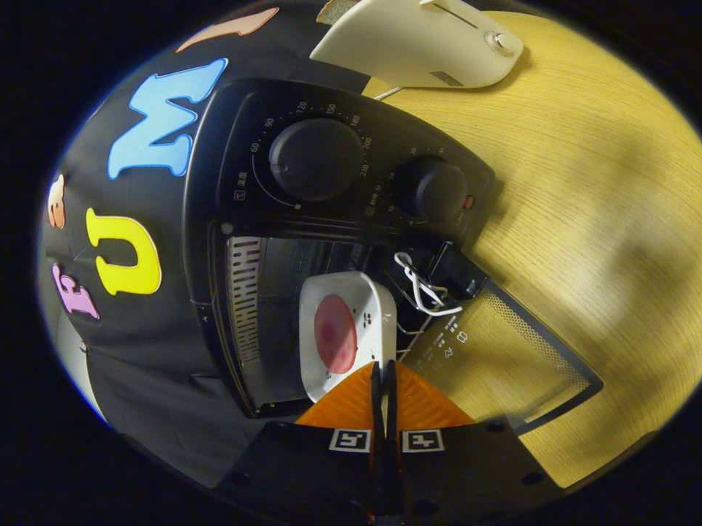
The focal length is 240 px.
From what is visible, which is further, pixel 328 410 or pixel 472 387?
pixel 472 387

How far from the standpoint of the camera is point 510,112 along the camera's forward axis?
0.118 meters

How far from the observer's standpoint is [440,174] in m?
0.103

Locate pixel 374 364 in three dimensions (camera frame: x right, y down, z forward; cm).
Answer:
(1.2, 7.1, 13.2)

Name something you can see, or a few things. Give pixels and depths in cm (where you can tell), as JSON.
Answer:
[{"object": "small orange lamp", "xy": [469, 201]}, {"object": "small white tray", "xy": [355, 299]}, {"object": "smaller timer knob", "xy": [431, 188]}, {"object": "large temperature knob", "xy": [314, 159], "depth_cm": 8.7}, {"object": "cream-white pop-up toaster", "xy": [420, 44]}, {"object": "pale wood-grain bench", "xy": [596, 204]}]

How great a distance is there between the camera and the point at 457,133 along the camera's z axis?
175mm

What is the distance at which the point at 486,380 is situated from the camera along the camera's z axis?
13.2cm

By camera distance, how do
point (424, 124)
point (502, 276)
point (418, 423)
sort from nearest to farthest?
point (418, 423) → point (424, 124) → point (502, 276)

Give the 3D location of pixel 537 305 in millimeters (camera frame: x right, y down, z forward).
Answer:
(113, 30, 109)

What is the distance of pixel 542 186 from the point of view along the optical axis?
0.107m

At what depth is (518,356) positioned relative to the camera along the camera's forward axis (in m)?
0.113

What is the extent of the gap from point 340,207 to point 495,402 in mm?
184

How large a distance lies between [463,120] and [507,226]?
0.136m

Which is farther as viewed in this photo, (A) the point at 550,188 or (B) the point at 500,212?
(B) the point at 500,212

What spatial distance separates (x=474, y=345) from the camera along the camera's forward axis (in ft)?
0.490

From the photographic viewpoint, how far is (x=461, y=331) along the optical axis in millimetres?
163

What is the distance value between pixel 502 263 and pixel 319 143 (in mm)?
140

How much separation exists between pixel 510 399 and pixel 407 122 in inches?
8.28
